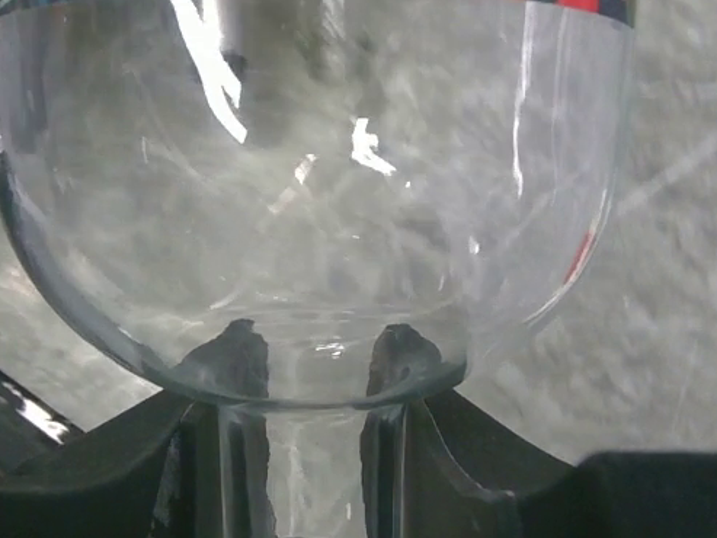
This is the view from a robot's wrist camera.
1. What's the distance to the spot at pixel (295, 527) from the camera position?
4.0 in
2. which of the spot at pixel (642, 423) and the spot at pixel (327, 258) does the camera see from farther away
the spot at pixel (642, 423)
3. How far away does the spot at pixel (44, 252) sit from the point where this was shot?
3.2 in
